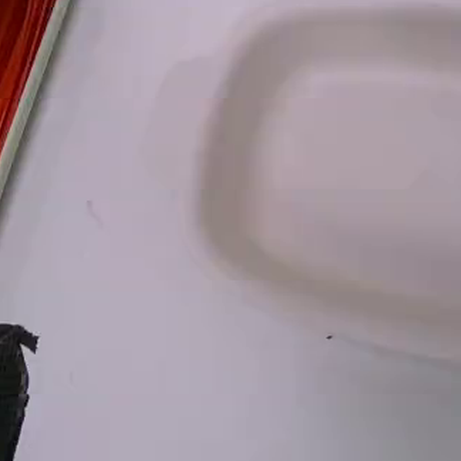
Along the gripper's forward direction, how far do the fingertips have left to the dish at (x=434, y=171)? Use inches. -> Only counting the approach direction, the dish at (x=434, y=171) is forward of the fingertip plane by 6.3 inches.
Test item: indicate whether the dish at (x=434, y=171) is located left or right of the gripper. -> From the hand's current position, the dish at (x=434, y=171) is to the right.
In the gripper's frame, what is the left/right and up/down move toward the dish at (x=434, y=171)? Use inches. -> Aligning the claw with the dish at (x=434, y=171) in the tool frame takes 2.5 inches to the right and 1.9 inches down.
